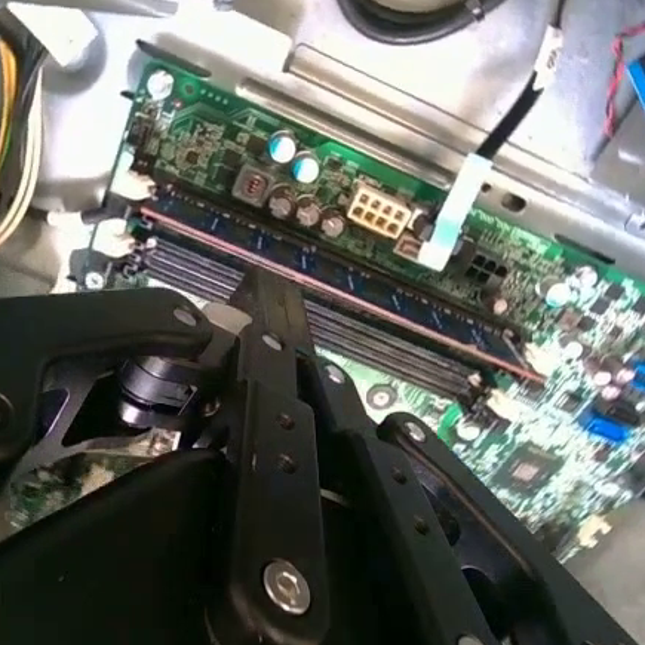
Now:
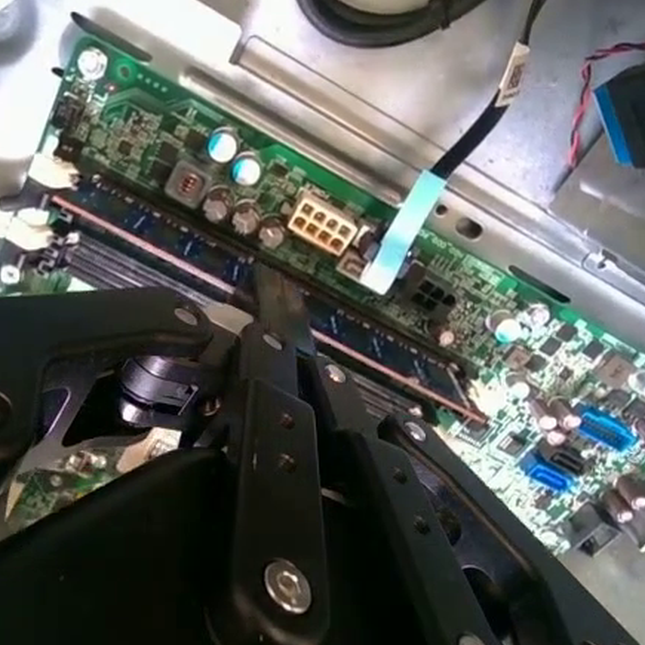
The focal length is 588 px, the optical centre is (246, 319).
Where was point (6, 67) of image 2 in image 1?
[79, 94]
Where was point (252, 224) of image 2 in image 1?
[315, 217]
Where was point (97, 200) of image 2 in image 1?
[176, 207]
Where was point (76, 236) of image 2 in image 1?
[153, 241]
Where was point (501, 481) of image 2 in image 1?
[561, 437]
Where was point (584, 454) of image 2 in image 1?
[639, 407]
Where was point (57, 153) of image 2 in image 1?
[133, 168]
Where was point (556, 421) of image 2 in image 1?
[611, 376]
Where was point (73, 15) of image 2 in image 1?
[138, 42]
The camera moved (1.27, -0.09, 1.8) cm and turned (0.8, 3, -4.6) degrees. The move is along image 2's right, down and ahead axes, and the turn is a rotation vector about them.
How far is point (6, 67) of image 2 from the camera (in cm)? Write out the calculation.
Same point in image 1: (79, 94)
Lens distortion: small
Corrected for the turn = (79, 94) rotated by (-0.8, -3, 4.6) degrees = (65, 86)
Parallax in x = 65 − 6 = 59 px
Pixels from centre = 65 − 246 = -181 px
Depth = (focal length × move right − pixels from centre × move ahead) ÷ parallax = (588 × 1.27 − (-181) × 1.8) ÷ 59 = (746.76 − (-325.8)) ÷ 59 = 1072.56 ÷ 59 = 18.2 cm
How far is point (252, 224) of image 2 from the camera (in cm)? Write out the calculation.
Same point in image 1: (315, 217)
Lens distortion: small
Corrected for the turn = (315, 217) rotated by (-0.8, -3, 4.6) degrees = (291, 231)
Parallax in x = 291 − 252 = 39 px
Pixels from centre = 291 − 246 = 45 px
Depth = (focal length × move right − pixels from centre × move ahead) ÷ parallax = (588 × 1.27 − 45 × 1.8) ÷ 39 = (746.76 − 81) ÷ 39 = 665.76 ÷ 39 = 17.1 cm
